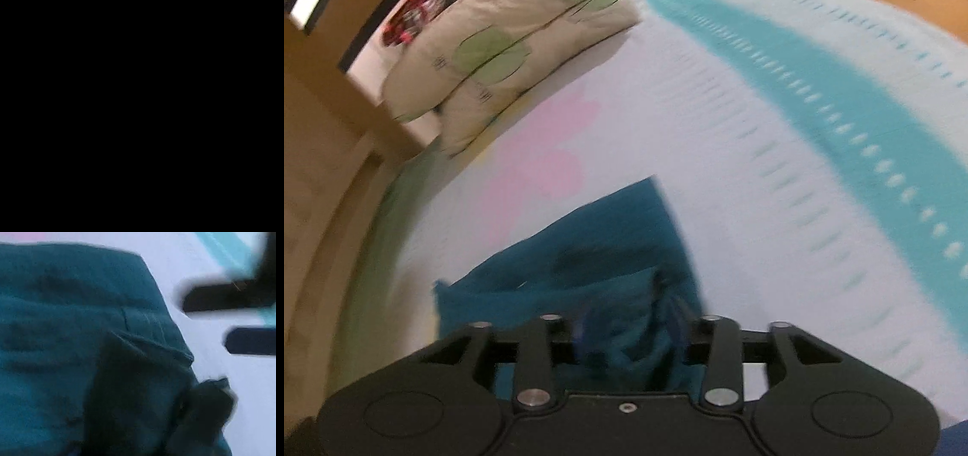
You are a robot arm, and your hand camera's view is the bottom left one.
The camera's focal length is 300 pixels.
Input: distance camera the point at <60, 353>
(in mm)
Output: 160 mm
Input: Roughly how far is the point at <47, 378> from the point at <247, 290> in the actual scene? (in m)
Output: 0.107 m
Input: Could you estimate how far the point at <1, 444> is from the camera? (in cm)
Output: 12.5 cm
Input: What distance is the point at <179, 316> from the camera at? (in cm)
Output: 26.3 cm
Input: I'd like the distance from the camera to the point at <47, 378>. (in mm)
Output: 151 mm
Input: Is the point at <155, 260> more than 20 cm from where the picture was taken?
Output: yes
